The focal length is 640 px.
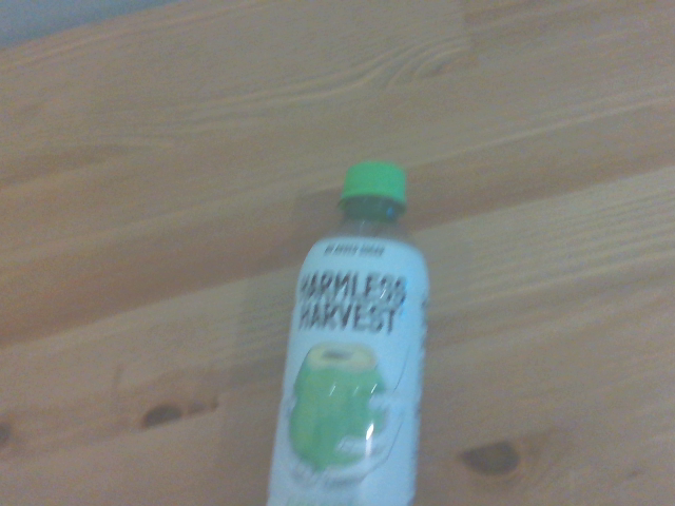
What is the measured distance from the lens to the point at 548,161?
330 millimetres

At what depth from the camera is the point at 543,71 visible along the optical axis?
1.130ft

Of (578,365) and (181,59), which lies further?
(181,59)

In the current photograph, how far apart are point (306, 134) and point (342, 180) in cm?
3.4

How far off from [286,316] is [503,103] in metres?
0.161

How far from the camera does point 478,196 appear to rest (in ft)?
1.076

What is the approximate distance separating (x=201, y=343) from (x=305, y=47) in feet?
0.566

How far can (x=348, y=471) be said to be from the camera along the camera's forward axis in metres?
0.239

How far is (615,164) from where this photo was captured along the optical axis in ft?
1.075

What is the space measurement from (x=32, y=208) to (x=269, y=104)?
0.453 feet

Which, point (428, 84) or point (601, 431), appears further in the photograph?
point (428, 84)

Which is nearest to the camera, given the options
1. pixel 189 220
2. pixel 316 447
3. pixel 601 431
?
pixel 316 447

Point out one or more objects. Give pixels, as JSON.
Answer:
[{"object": "water bottle", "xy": [352, 390]}]

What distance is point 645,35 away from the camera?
347mm

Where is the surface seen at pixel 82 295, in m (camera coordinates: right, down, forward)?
(-0.128, 0.018, 0.327)

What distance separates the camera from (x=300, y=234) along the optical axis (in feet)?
1.079

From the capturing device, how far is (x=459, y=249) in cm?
32.1

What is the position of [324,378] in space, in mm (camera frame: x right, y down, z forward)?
(-4, 46, 247)
